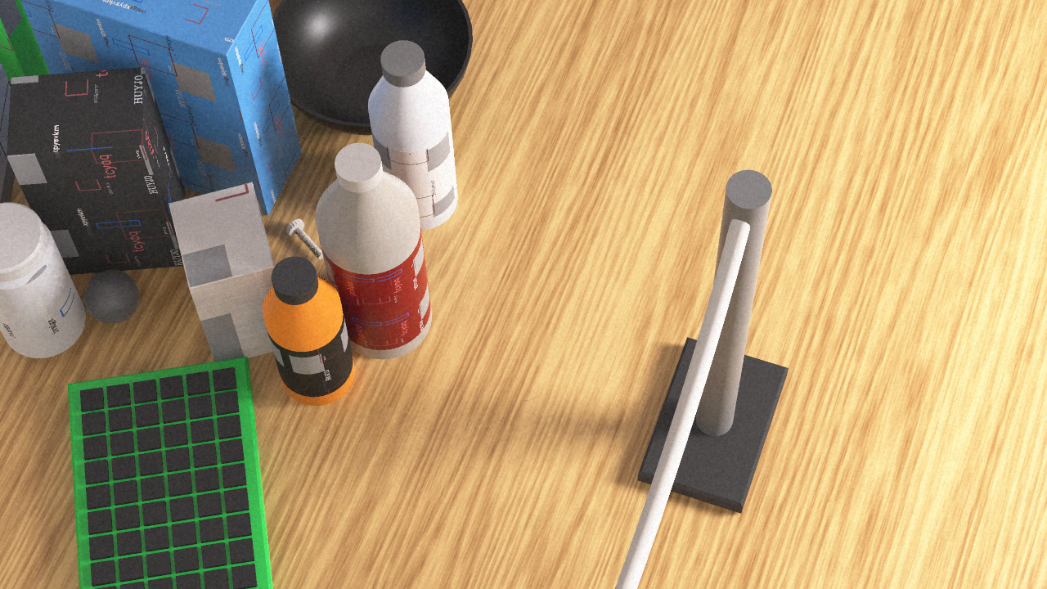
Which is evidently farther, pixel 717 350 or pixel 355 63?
pixel 355 63

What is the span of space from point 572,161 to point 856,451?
0.314 m

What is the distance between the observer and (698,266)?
148.5cm

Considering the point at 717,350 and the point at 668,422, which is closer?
the point at 717,350

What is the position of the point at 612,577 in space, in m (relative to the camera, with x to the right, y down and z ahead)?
(0.061, 0.194, 1.370)

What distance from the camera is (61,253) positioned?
146.3cm

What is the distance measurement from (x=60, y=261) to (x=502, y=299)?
32.0 cm

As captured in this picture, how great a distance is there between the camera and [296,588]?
1.370 metres

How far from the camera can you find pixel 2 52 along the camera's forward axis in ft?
4.966

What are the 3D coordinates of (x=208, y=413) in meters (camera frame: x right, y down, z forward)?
(-0.223, 0.085, 1.416)

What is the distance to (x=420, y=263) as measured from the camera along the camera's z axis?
1379 mm

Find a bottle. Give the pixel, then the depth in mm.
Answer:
(415, 131), 1390 mm

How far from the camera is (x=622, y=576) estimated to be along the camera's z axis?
1131 mm

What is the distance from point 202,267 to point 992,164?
1.986 ft

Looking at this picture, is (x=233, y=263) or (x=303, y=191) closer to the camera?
(x=233, y=263)

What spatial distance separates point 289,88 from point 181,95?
0.145 metres

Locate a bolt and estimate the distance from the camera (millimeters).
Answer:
(298,231), 1495 millimeters

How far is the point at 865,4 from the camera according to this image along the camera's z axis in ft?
5.238

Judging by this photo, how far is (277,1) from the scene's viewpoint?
63.39 inches
